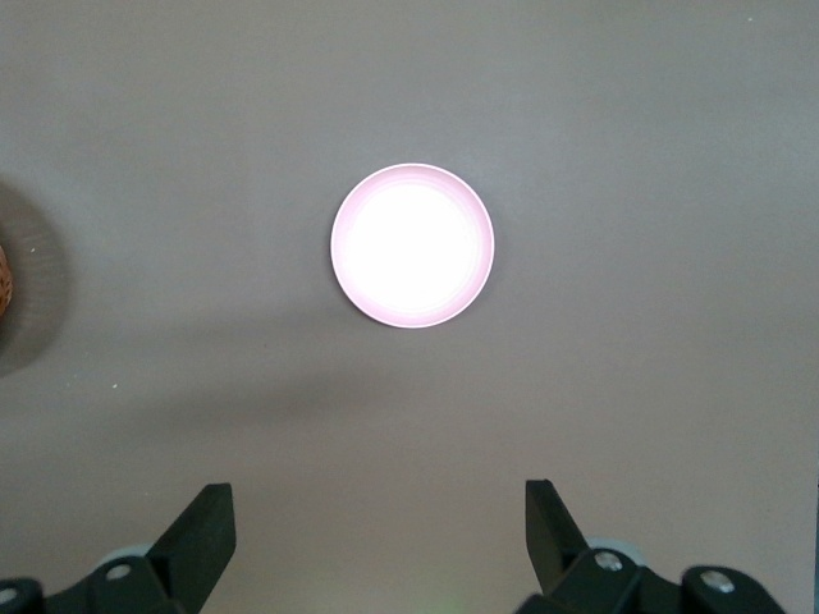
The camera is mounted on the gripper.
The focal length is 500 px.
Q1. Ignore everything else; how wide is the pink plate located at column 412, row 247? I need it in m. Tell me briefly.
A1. The pink plate located at column 412, row 247 measures 0.197 m across.

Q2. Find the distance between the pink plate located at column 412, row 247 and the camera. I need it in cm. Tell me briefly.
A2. The pink plate located at column 412, row 247 is at a depth of 60.6 cm.

